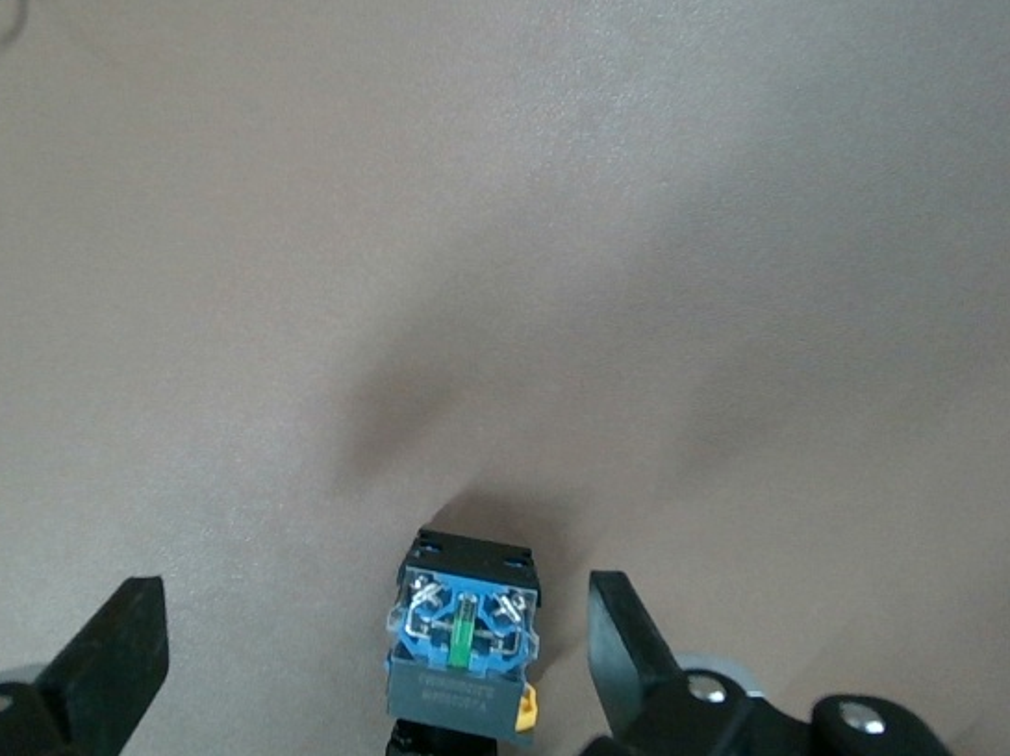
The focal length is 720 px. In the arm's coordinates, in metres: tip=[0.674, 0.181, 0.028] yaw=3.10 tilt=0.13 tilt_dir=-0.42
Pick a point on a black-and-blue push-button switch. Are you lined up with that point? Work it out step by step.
Black-and-blue push-button switch: at (462, 642)
Spot straight below the gripper: (396, 556)
Offset right in the image ≈ 0.018 m
Offset up in the image ≈ -0.015 m
Image right, in the arm's axes = (cos(yaw), sin(yaw)) = (cos(3.10), sin(3.10)) = (-0.999, 0.042)
Image up, in the arm's axes = (-sin(yaw), cos(yaw)) = (-0.042, -0.999)
Move = offset right × image right + offset up × image up = 0.018 × (-0.999, 0.042) + (-0.015) × (-0.042, -0.999) = (-0.017, 0.016) m
Target = tip + move = (0.674, 0.181) + (-0.017, 0.016) = (0.657, 0.197) m
Length of the move = √((-0.017)² + 0.016²) = 0.023 m
Lined up (within 0.02 m)? 0.023 ≥ 0.02, so no
